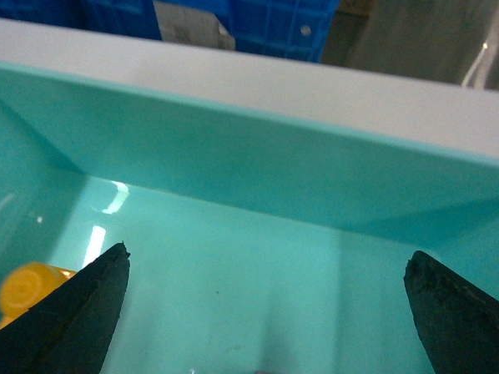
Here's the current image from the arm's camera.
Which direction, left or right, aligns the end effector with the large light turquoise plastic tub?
right

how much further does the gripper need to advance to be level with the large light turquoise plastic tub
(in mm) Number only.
112

